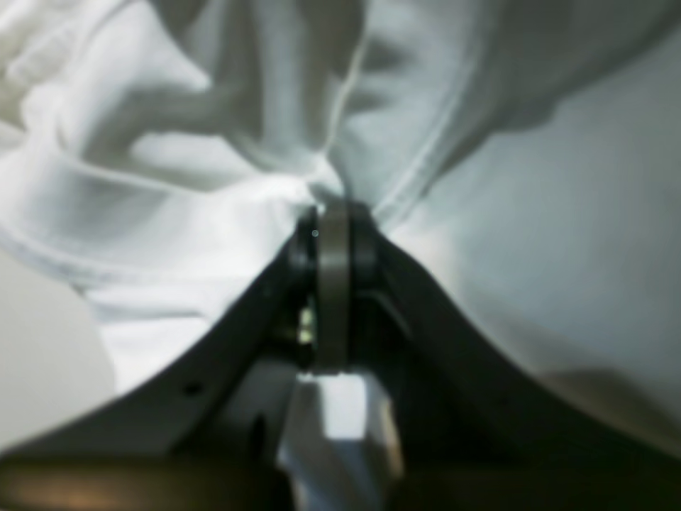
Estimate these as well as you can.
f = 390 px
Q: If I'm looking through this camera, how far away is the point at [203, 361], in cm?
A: 6.5 centimeters from the camera.
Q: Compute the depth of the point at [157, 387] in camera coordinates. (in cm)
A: About 5.9 centimeters from the camera.
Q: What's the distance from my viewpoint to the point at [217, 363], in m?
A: About 0.064 meters from the camera.
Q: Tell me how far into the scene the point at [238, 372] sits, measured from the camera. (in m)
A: The depth is 0.062 meters.
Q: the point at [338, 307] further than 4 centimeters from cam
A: Yes
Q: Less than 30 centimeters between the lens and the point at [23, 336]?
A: Yes
